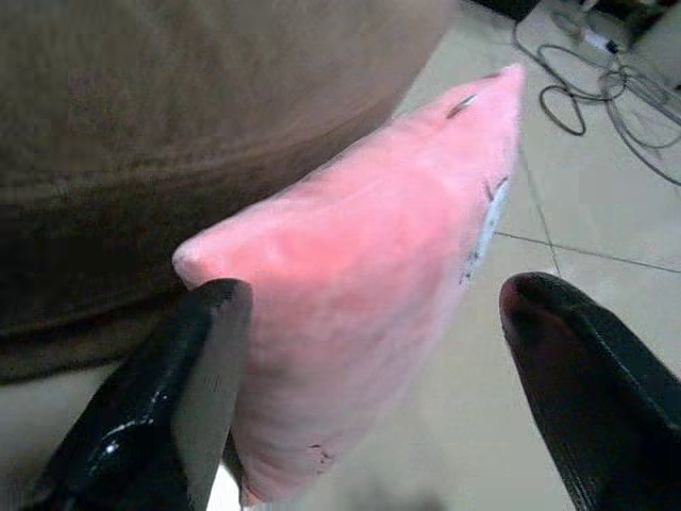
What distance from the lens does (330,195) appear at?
7.96 inches

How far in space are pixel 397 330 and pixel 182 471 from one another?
18.1 centimetres

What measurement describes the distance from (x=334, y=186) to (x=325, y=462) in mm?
272

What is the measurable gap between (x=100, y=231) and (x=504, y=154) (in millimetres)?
230

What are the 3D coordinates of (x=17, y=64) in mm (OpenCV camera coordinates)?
(-105, -62, 140)

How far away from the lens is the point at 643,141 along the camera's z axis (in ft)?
3.679

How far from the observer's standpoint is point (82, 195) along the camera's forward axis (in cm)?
16.2

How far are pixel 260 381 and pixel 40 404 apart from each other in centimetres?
31.3

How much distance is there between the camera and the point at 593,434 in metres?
0.069

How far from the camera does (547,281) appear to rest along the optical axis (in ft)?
0.295

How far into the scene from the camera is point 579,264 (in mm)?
818

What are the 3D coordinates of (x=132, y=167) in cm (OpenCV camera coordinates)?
(-8.0, -3.3, 16.5)

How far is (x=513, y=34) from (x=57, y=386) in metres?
1.229

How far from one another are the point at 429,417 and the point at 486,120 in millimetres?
409

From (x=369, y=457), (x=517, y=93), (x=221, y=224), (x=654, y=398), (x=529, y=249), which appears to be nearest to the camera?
(x=654, y=398)

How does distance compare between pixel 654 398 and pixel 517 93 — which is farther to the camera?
pixel 517 93

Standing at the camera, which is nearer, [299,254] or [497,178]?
[299,254]

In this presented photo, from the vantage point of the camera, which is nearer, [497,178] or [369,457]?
[497,178]

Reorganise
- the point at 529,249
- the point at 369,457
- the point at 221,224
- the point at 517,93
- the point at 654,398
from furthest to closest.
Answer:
the point at 529,249, the point at 369,457, the point at 517,93, the point at 221,224, the point at 654,398

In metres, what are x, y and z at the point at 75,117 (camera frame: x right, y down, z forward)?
(-0.092, -0.047, 0.148)

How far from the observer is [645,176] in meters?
1.039

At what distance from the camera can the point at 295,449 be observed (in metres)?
0.322

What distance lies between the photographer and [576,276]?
2.636 feet
